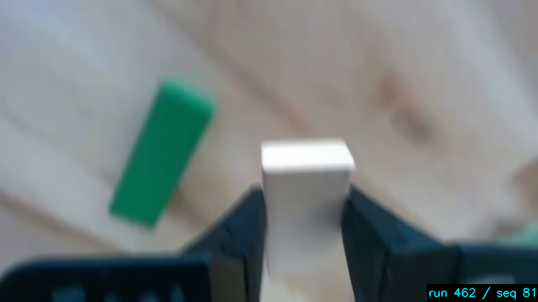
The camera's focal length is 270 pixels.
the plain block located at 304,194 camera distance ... 9.1 centimeters.
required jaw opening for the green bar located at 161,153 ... 2.5 centimeters.
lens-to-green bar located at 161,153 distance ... 12.6 centimeters.
